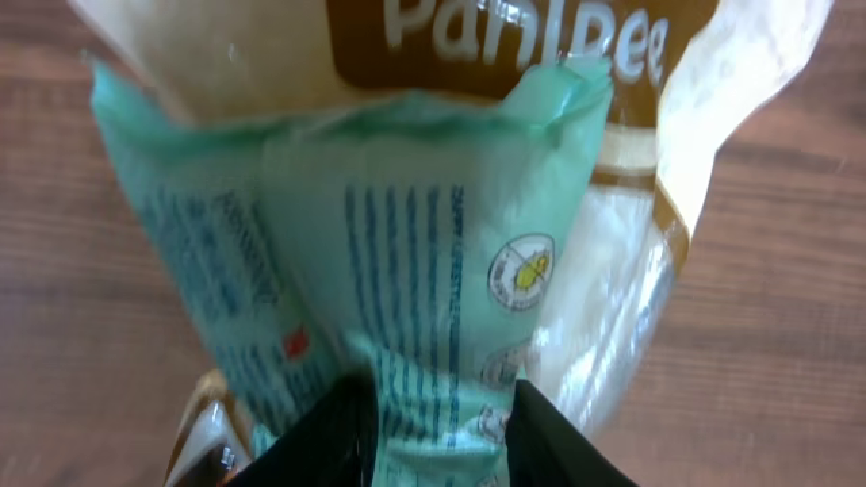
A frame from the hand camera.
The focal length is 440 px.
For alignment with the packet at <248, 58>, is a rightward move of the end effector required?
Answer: no
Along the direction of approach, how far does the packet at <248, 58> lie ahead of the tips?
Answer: About 4.2 cm.
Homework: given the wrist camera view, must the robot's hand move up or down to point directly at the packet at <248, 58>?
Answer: Up from the camera's view.
